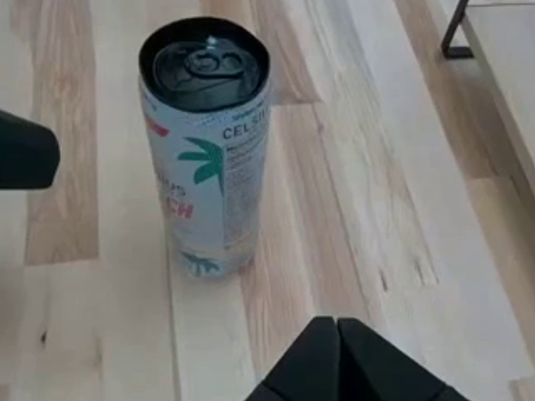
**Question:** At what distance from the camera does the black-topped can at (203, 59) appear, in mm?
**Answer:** about 228 mm

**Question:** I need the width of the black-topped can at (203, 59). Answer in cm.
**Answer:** about 5.1 cm

